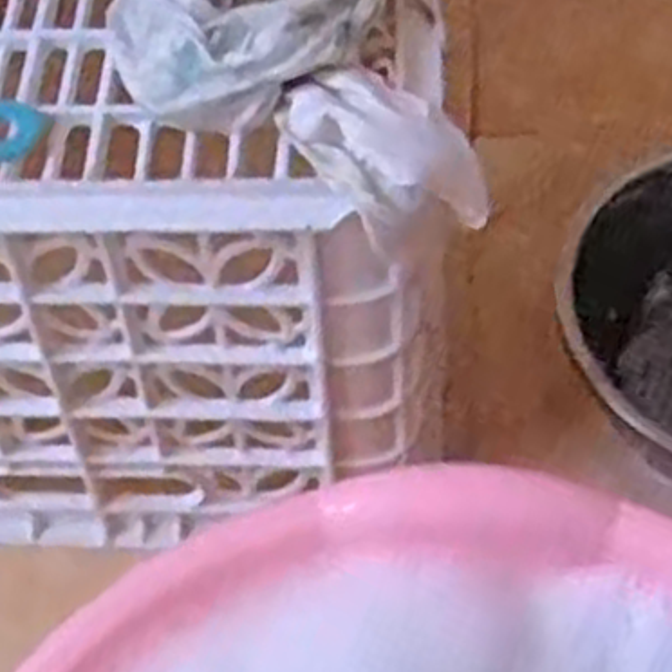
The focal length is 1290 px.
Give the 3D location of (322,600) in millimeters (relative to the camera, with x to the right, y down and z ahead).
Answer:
(-6, 101, 507)

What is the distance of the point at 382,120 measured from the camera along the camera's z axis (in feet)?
1.546

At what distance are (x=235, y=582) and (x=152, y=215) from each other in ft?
0.472

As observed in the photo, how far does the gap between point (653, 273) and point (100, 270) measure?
1.184 feet

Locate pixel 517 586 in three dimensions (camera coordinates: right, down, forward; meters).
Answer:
(0.069, 0.095, 0.512)

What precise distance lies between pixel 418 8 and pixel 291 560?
0.231 meters

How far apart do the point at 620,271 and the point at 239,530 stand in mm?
332

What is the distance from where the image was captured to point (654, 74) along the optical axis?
2.942 feet

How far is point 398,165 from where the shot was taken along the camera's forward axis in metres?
0.458

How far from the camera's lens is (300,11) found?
48.7 cm

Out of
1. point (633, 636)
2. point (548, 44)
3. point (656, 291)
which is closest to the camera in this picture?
point (633, 636)

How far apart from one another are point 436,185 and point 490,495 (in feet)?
0.420

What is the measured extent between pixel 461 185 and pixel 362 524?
0.460ft

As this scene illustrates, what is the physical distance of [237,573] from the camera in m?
0.503

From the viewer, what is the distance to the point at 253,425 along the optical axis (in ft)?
1.977

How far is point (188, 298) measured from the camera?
1.714 ft

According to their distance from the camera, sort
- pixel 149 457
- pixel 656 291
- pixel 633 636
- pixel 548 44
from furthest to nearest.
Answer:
pixel 548 44, pixel 656 291, pixel 149 457, pixel 633 636

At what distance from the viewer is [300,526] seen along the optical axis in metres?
0.511

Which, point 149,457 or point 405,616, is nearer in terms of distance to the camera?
point 405,616

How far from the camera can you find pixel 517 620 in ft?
1.673

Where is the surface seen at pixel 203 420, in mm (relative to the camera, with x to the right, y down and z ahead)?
(-61, 38, 599)
